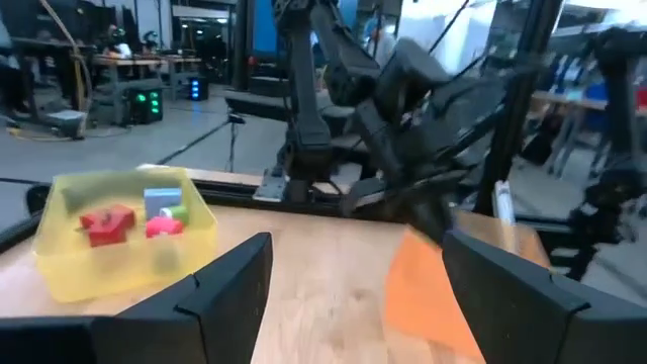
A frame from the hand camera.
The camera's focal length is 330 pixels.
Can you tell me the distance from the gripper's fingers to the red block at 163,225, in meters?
Around 0.430 meters
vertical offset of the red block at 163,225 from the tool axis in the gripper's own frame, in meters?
0.157 meters down
